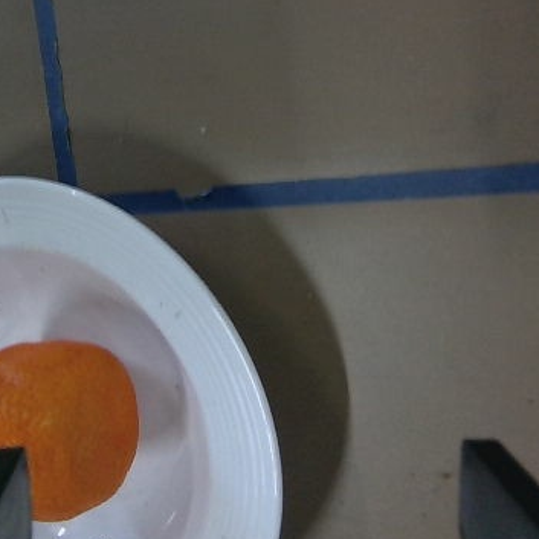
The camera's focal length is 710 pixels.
**Along the horizontal axis, is the orange at (57, 399) to the left of the gripper? Return JSON.**
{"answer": true}

**Measured from the orange at (57, 399), is the plate at (3, 261) up or down in the camera frame? Return JSON.**
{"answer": "up"}

**If we want the gripper closer to the plate at (3, 261), do we nudge it right or left? Return JSON.**
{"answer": "left"}

